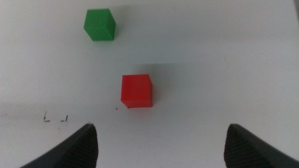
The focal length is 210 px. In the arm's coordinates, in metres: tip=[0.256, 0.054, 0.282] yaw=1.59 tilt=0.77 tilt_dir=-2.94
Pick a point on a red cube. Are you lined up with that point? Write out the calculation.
Red cube: pixel (137, 90)
Spot straight below the gripper: (180, 163)
Gap right in the image ≈ -0.066 m
Gap up in the image ≈ 0.115 m
Image right, in the arm's axes = (cos(yaw), sin(yaw)) = (cos(1.59), sin(1.59)) = (-0.019, 1.000)
Image up, in the arm's axes = (-sin(yaw), cos(yaw)) = (-1.000, -0.019)
Move = gap right × image right + gap up × image up = -0.066 × (-0.019, 1.000) + 0.115 × (-1.000, -0.019) = (-0.114, -0.068) m
Target = tip + move = (0.256, 0.054) + (-0.114, -0.068) = (0.142, -0.014) m
Length of the move = √((-0.114)² + (-0.068)²) = 0.133 m
Lined up (within 0.02 m)? 0.133 ≥ 0.02, so no
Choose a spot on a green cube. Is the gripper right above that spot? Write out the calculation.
Green cube: pixel (100, 25)
Spot straight below the gripper: (180, 163)
Gap right in the image ≈ -0.149 m
Gap up in the image ≈ 0.265 m
Image right, in the arm's axes = (cos(yaw), sin(yaw)) = (cos(1.59), sin(1.59)) = (-0.019, 1.000)
Image up, in the arm's axes = (-sin(yaw), cos(yaw)) = (-1.000, -0.019)
Move = gap right × image right + gap up × image up = -0.149 × (-0.019, 1.000) + 0.265 × (-1.000, -0.019) = (-0.262, -0.154) m
Target = tip + move = (0.256, 0.054) + (-0.262, -0.154) = (-0.006, -0.100) m
Length of the move = √((-0.262)² + (-0.154)²) = 0.304 m
Lined up (within 0.02 m)? 0.304 ≥ 0.02, so no
